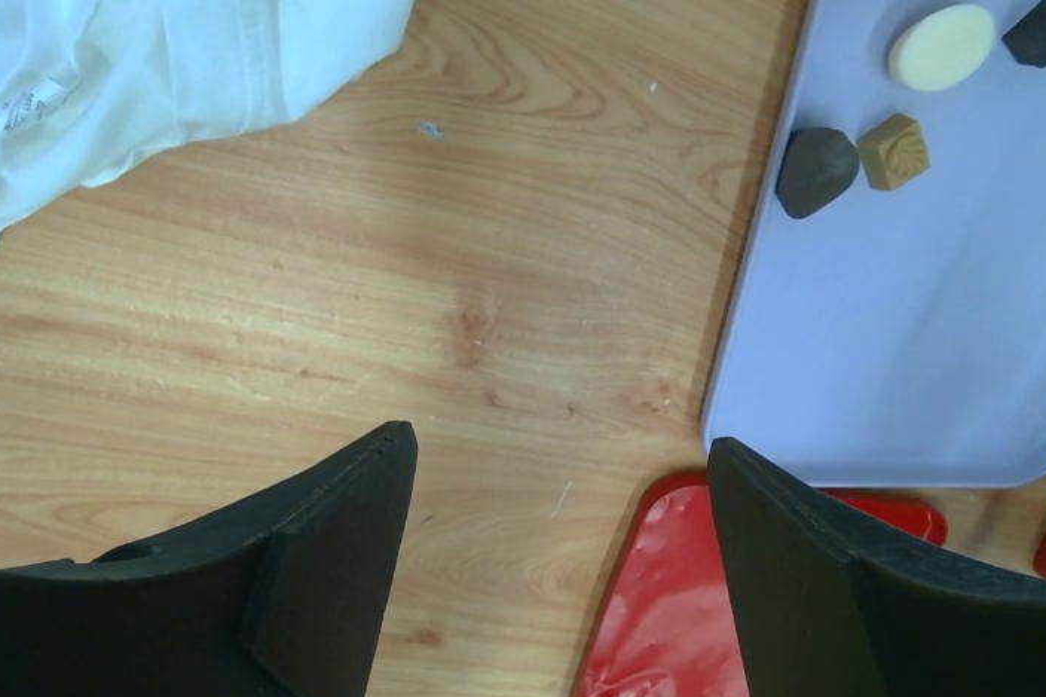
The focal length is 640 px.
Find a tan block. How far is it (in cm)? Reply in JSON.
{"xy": [895, 149], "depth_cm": 24.6}
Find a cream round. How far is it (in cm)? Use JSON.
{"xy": [941, 45], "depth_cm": 23.3}
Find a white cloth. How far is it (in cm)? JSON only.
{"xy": [100, 88], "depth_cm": 16.2}
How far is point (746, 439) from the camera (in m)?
0.312
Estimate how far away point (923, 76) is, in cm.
23.7
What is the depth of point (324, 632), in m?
0.095
